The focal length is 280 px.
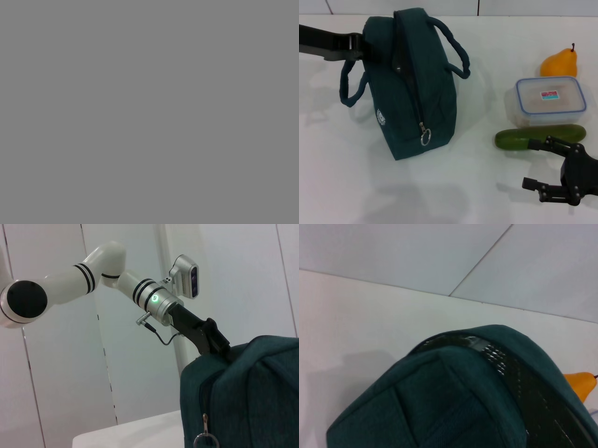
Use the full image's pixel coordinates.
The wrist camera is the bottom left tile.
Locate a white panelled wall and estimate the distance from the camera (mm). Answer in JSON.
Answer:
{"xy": [131, 383], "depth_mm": 1299}

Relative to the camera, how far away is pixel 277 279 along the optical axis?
0.681 m

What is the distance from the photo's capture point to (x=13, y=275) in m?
1.332

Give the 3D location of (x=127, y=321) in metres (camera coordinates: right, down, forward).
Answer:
(-0.117, -0.073, 1.329)

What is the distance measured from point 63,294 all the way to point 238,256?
509 millimetres

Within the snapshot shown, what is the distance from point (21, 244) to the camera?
1345 millimetres

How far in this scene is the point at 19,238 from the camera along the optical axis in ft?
4.414

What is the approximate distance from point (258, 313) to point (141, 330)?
2.157 feet

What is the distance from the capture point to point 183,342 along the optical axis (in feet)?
4.271

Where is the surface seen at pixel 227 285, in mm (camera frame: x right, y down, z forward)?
(231, -158, 873)

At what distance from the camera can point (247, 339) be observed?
81.4cm

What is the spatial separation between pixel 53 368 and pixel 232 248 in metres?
0.918

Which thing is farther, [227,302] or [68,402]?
[68,402]

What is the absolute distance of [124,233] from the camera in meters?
1.374

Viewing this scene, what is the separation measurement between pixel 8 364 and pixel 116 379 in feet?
1.581

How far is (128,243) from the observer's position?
53.84 inches

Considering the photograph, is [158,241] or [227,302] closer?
[227,302]

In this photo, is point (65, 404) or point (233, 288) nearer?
point (233, 288)
